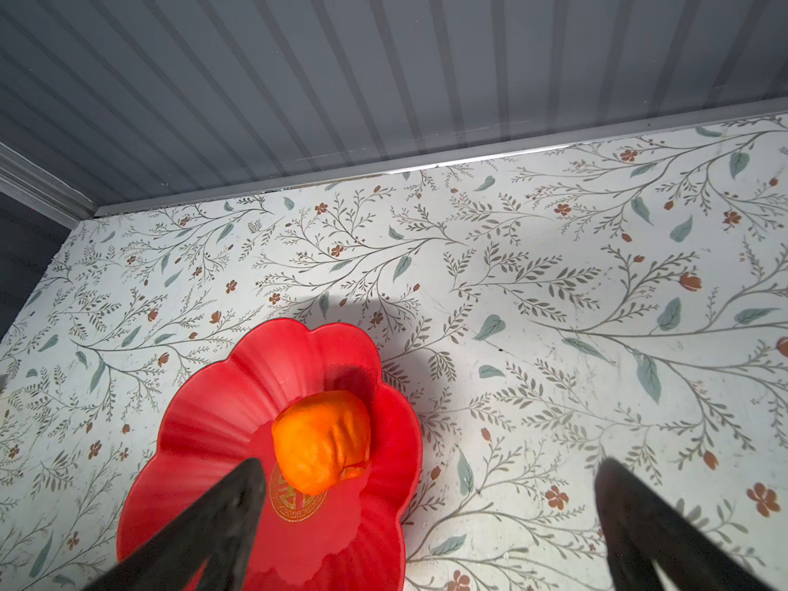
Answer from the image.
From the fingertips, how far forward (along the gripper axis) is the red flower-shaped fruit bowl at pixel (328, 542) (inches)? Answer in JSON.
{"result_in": 3.6}
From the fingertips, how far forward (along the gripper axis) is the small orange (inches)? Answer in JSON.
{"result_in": 4.3}
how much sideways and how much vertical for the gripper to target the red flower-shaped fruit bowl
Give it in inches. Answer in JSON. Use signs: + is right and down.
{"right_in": -3.2, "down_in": 8.0}
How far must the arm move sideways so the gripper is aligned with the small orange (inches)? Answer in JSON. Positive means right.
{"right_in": -3.0}
